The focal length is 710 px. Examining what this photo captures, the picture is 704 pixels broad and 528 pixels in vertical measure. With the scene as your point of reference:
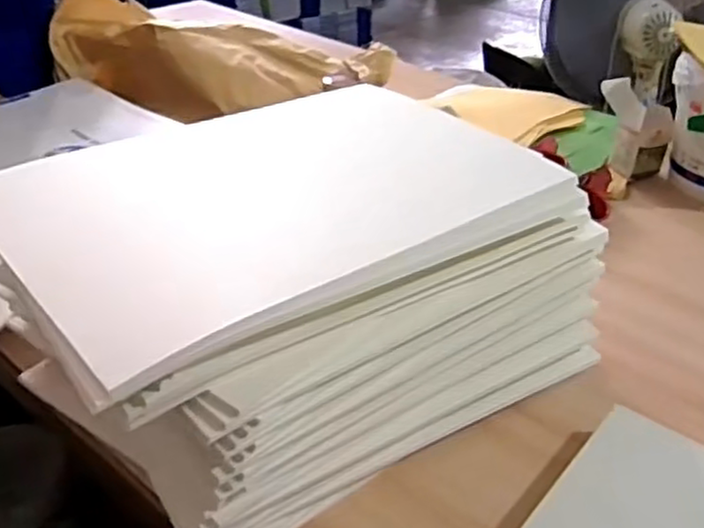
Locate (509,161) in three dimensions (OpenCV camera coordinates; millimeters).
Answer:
(184, -120, 812)

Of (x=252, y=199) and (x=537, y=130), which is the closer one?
(x=252, y=199)

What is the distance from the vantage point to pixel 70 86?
4.768 ft

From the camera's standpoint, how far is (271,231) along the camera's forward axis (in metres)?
0.84

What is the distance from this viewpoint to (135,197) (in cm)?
82.7

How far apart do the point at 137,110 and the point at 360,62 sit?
432mm

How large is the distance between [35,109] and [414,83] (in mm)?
862

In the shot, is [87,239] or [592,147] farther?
[592,147]

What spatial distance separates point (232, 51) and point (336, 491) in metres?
1.00

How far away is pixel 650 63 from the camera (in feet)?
4.72

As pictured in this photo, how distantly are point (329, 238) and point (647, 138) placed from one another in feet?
2.30

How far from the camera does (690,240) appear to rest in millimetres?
1149

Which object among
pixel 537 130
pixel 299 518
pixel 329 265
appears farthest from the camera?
pixel 537 130

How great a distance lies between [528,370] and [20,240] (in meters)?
0.55

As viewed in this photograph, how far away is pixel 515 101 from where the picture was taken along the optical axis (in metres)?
1.51

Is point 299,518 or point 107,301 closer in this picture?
point 299,518

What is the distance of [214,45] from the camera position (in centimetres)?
144.0

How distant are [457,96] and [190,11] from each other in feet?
3.53

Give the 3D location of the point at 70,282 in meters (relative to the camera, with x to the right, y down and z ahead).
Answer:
(-0.282, 0.020, 0.758)

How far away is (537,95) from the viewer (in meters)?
1.53

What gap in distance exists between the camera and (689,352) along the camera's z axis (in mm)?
952

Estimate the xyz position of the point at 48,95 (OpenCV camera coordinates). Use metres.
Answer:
(-0.568, -0.318, 1.427)

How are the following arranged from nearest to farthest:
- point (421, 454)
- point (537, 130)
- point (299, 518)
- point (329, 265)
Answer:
point (299, 518) < point (421, 454) < point (329, 265) < point (537, 130)
